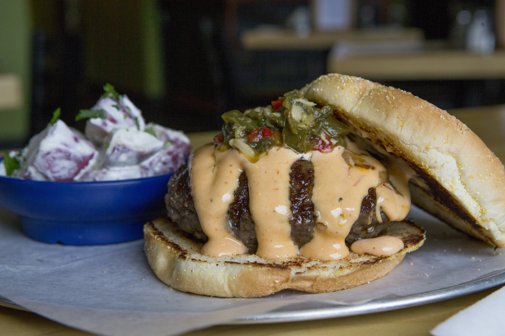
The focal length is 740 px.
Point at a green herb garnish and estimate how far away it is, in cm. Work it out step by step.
Location: (91, 114)
Endpoints: (75, 116), (106, 113)
Size in the image = √((106 - 75)² + (116 - 113)²) = 31 px
True size ≈ 1.6 cm
Depth = focal length · true size / size in the image = 740 · 1.6 / 31 = 38.2 cm
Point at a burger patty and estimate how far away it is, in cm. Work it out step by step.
Location: (244, 215)
Endpoints: (165, 200), (388, 218)
Size in the image = √((388 - 165)² + (218 - 200)²) = 224 px
True size ≈ 9.5 cm
Depth = focal length · true size / size in the image = 740 · 9.5 / 224 = 31.4 cm
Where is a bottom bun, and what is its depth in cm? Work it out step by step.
Location: (259, 270)
Endpoints: (150, 264), (416, 248)
Size in the image = √((416 - 150)² + (264 - 248)²) = 266 px
True size ≈ 10.9 cm
Depth = focal length · true size / size in the image = 740 · 10.9 / 266 = 30.3 cm
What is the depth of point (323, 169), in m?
0.32
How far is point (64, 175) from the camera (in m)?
0.36
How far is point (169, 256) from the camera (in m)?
0.32
